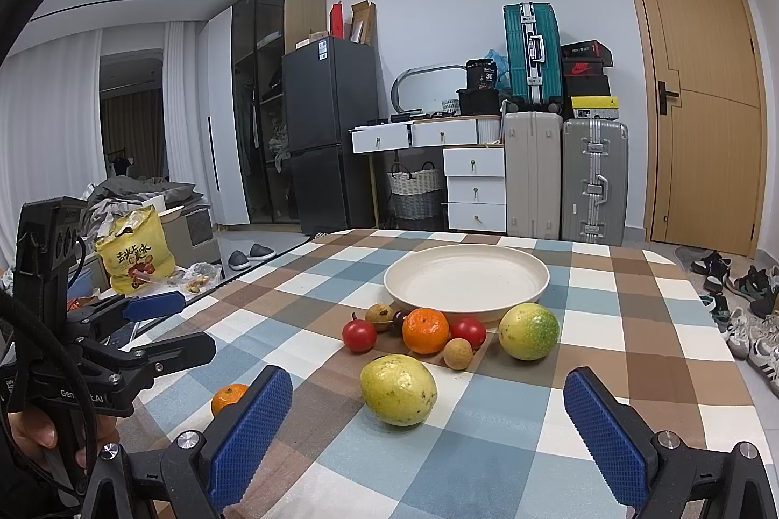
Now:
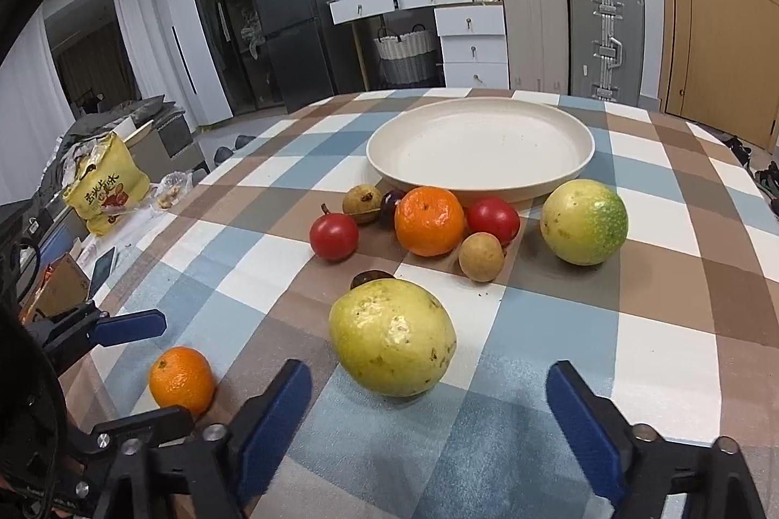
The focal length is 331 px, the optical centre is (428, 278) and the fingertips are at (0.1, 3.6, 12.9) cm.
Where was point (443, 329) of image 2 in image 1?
[429, 383]
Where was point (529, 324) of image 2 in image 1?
[488, 394]
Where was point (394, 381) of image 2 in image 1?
[398, 408]
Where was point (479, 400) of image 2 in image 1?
[451, 434]
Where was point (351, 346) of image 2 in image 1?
[376, 386]
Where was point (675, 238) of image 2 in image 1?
[606, 341]
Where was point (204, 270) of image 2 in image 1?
[249, 345]
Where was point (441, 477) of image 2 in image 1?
[423, 477]
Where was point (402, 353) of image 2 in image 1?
[406, 390]
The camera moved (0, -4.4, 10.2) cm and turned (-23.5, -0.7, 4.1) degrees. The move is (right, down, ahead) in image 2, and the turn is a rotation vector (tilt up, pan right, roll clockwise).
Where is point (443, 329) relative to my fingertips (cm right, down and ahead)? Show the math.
Same point in image 1: (429, 383)
Lens distortion: small
Corrected for the turn = (429, 383) rotated by (23.5, 0.7, -4.1) degrees = (435, 243)
Shift in y = 243 − 329 = -86 px
Pixels from centre = 243 − 278 = -35 px
Depth = (focal length × move down − pixels from centre × move ahead) / shift = (331 × (-4.4) − (-35) × 10.2) / (-86) = (-1456.4 − (-357)) / (-86) = -1099.4 / (-86) = 12.8 cm
Right of the camera = (x − centre x) × depth / focal length = (443 − 428) × 12.8 / 331 = 0.6 cm
Down from the camera = (y − centre y) × depth / focal length = (329 − 278) × 12.8 / 331 = 2.0 cm
From the fingertips = (right, down, depth) − fingertips = (0.6, 2.0, 12.8) − (0.1, 3.6, 12.9) = (0.5, -1.6, -0.1) cm
If I closed now, would that point be between the fingertips? maybe
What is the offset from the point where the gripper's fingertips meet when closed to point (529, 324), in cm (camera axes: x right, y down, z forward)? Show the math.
Same point in image 1: (488, 394)
Lens distortion: too large to triangulate
Depth ≈ 17.6 cm
Right of the camera ≈ 5.6 cm
Down from the camera ≈ 2.5 cm
From the fingertips = (right, down, depth) − fingertips = (5.6, 2.5, 17.6) − (0.1, 3.6, 12.9) = (5.5, -1.1, 4.7) cm
If I closed now, would that point be between the fingertips? no
